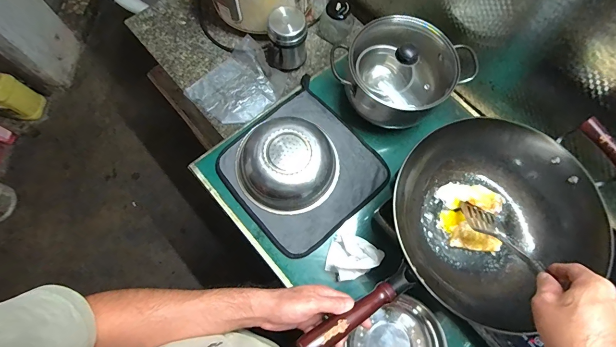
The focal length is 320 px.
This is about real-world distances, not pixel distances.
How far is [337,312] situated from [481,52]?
0.604 m

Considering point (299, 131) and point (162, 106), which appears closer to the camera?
point (299, 131)

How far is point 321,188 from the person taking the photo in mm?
661

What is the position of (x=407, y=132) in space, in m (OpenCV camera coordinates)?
(0.233, -0.096, 0.761)

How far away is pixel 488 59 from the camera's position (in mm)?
690

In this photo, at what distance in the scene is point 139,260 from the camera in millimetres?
1455

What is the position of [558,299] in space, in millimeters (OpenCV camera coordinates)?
(241, 121, 313)

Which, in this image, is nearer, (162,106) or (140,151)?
(140,151)

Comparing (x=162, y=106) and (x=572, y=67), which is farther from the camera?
(x=162, y=106)

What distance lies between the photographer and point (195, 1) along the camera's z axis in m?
0.874

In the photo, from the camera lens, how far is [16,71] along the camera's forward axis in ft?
4.800

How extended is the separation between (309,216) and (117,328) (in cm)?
38.0

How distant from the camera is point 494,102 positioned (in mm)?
737

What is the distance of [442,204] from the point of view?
620mm

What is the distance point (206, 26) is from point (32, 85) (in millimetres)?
1277

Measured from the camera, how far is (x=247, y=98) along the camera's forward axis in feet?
2.575

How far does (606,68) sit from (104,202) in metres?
1.768

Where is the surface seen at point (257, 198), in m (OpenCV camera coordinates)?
(-0.103, 0.051, 0.667)

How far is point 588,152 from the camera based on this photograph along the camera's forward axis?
0.648 metres

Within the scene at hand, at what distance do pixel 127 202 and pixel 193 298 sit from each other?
4.294 feet

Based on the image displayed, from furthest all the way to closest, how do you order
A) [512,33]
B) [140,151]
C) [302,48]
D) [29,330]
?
[140,151]
[302,48]
[512,33]
[29,330]

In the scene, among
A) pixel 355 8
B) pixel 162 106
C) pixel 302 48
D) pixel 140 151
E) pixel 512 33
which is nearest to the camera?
pixel 512 33

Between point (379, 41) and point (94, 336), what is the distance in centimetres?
70.3
